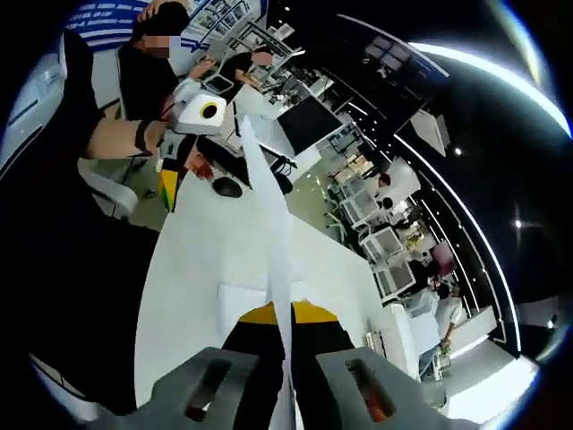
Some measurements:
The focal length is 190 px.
measured depth of the spot at pixel 232,94 (meters) = 1.904
line length the spot at pixel 356,289 to the spot at pixel 251,307 (meters) = 0.620
distance camera to the spot at pixel 356,289 (meters) = 0.818
the spot at pixel 318,245 depth (from camera) (meters) = 0.776
lens-to-spot at pixel 251,307 distance (meters) = 0.381
the spot at pixel 151,348 camera range (meters) = 0.182
